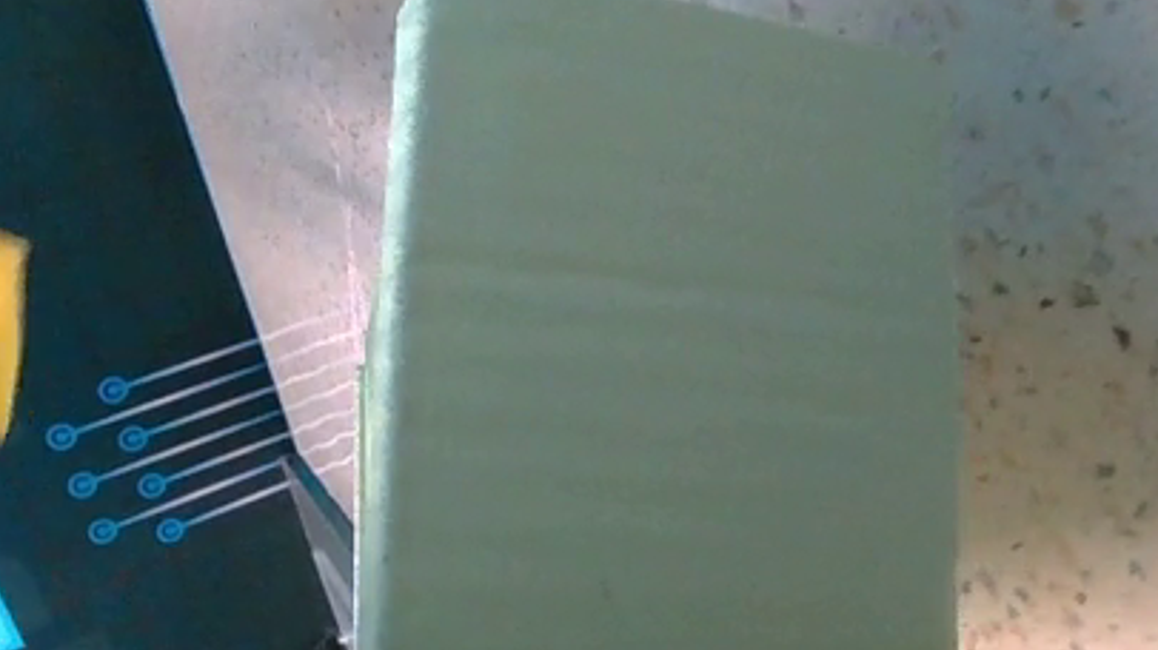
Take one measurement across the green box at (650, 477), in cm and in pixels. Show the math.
Actual span ≈ 4.0 cm
Edge pixels: (363, 477), (956, 477)
Span in the image = 956 - 363 = 593 px
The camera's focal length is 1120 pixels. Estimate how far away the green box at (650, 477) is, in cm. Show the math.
Distance = focal length × actual span / span in the image = 1120 × 4.0 / 593 = 7.6 cm
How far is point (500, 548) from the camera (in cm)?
6.7
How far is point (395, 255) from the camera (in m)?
0.068
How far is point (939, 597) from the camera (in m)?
0.077
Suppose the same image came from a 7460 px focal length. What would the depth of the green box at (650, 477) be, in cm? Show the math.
Distance = focal length × actual span / span in the image = 7460 × 4.0 / 593 = 50.3 cm
